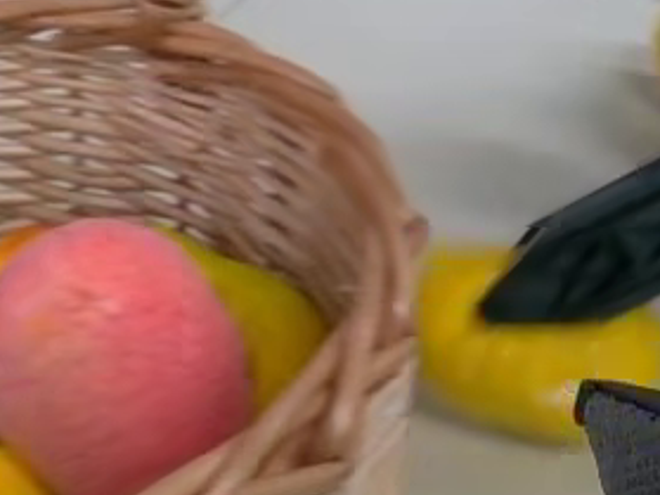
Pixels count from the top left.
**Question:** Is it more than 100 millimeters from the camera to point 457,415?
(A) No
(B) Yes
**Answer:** (B) Yes

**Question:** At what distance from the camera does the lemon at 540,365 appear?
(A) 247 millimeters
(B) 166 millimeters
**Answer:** (A) 247 millimeters

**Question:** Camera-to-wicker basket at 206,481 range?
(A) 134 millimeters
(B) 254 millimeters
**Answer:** (A) 134 millimeters

